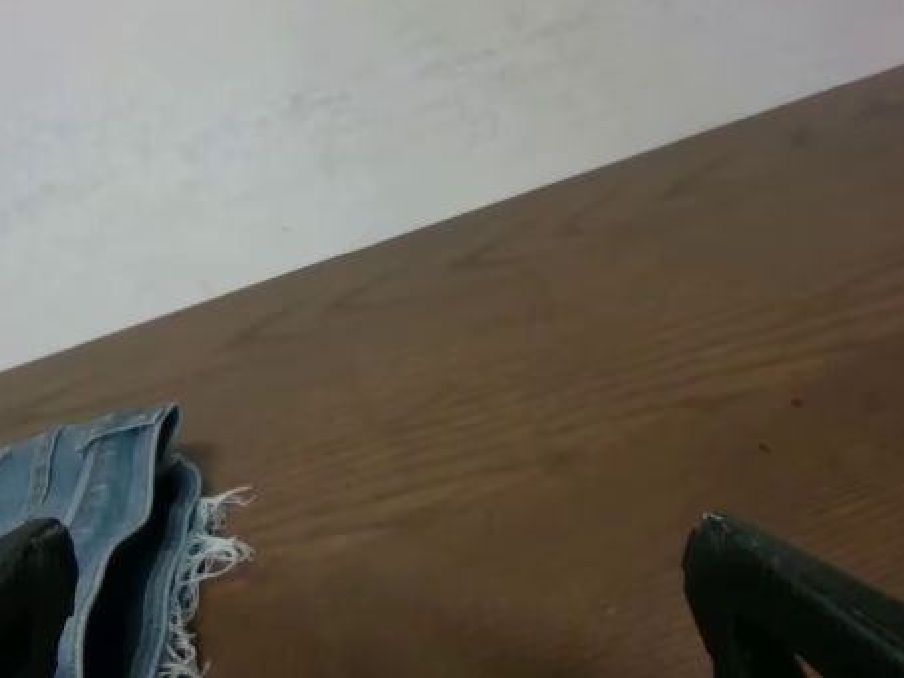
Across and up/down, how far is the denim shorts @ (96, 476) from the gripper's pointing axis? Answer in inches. left by 5.6 in / down by 5.4 in
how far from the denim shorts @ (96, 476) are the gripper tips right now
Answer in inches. 10.5 in
